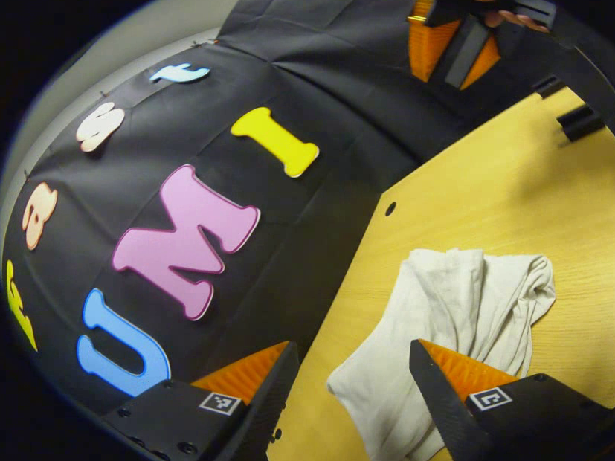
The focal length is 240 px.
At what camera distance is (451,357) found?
0.301 ft

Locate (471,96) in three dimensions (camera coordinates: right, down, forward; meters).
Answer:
(0.561, -0.576, 0.582)

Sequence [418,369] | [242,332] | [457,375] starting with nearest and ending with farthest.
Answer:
[457,375]
[418,369]
[242,332]

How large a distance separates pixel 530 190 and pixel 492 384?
0.302 meters

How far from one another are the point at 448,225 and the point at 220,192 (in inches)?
20.98

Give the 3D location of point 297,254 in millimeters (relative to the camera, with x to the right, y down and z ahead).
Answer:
(-26, 72, 626)

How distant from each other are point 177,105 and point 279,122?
1.179 ft

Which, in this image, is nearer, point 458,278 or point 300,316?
point 458,278

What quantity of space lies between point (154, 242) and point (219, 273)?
0.616 feet

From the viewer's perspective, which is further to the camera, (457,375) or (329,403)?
(329,403)

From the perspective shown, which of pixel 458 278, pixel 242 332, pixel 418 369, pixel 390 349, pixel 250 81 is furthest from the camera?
pixel 250 81

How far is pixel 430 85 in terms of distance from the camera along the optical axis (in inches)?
25.04

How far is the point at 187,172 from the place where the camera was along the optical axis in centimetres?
55.6

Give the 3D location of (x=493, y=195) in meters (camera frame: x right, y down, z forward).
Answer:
(0.286, -0.067, 0.285)

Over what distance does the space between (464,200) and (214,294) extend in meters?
0.584

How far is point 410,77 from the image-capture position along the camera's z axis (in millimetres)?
648

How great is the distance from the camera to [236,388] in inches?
3.09

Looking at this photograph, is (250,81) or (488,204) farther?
(250,81)

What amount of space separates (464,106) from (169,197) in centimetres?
101.1

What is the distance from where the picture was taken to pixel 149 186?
513mm

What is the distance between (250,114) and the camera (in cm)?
68.5

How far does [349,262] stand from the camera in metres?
0.684

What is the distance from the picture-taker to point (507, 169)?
274 mm
